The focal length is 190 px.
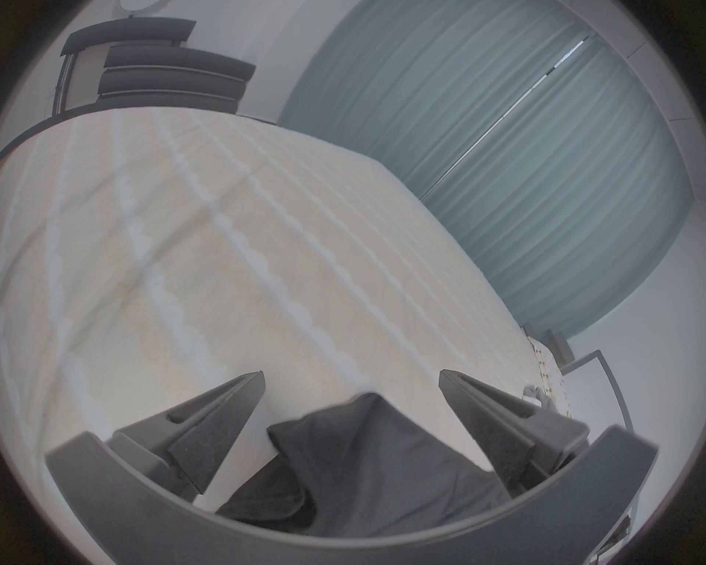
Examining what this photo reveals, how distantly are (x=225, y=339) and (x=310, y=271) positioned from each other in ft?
0.331

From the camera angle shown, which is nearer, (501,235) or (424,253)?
(424,253)

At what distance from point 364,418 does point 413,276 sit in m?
0.249

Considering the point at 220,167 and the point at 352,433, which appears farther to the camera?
the point at 220,167

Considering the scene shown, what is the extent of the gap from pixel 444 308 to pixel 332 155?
20.94 inches

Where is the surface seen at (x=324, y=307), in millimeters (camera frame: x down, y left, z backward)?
(23, 25, -169)

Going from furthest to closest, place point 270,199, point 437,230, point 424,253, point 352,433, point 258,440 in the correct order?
1. point 437,230
2. point 424,253
3. point 270,199
4. point 352,433
5. point 258,440

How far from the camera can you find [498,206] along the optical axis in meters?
1.022

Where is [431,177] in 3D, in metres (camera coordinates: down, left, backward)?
(-0.730, -0.547, -1.165)

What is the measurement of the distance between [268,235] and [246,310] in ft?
0.280

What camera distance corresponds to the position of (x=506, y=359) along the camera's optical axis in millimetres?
417

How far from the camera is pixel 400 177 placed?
1270mm

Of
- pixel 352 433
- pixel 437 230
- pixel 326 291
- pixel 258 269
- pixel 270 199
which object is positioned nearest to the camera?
pixel 352 433

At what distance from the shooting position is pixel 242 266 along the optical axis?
14.1cm

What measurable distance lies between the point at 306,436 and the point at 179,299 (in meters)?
0.117

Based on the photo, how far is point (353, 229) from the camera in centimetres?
28.9

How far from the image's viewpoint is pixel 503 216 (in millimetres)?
1030

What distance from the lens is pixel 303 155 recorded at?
375 millimetres

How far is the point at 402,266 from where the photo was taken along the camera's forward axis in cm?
31.9

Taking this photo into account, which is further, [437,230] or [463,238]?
[463,238]

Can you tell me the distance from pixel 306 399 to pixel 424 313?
0.692ft

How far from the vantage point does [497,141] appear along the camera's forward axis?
0.855m

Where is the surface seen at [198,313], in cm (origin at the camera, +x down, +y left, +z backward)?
(2.0, 9.9, -10.1)
